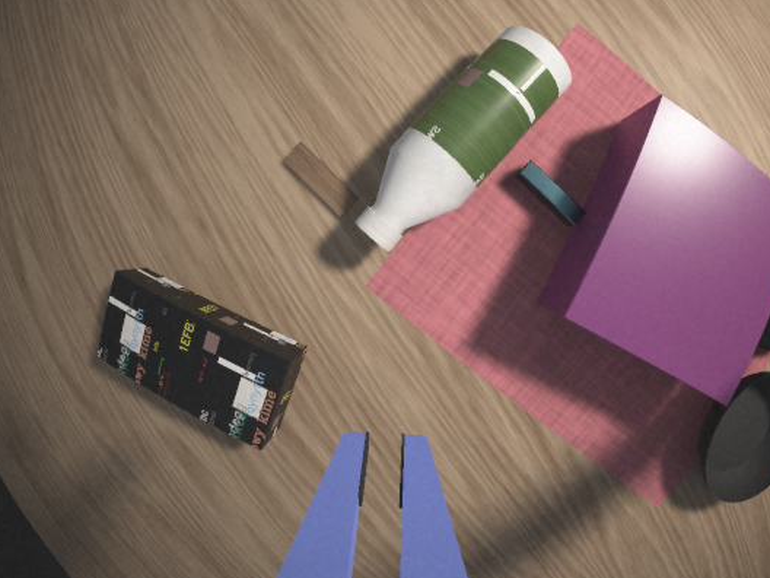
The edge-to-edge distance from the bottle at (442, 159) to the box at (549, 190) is 16 mm.
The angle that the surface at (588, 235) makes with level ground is 90 degrees.
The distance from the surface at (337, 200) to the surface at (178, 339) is 154 mm.
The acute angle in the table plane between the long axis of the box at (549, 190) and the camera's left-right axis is 42 degrees.
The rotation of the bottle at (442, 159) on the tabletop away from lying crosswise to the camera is 48 degrees.
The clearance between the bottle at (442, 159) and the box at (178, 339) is 96 mm.
